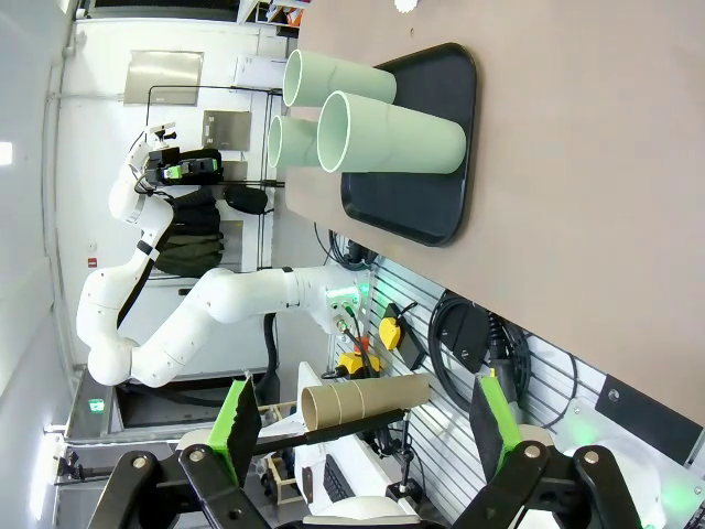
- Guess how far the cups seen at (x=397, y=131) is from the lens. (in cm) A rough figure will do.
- 39 cm
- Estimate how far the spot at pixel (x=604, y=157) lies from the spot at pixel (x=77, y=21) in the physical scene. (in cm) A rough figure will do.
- 487 cm
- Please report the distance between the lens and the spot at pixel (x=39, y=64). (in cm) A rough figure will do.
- 251 cm
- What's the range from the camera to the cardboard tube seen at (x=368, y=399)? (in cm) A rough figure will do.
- 71 cm
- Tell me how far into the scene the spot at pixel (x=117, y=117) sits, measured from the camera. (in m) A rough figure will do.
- 3.43 m
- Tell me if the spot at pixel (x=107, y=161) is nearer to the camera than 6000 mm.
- yes
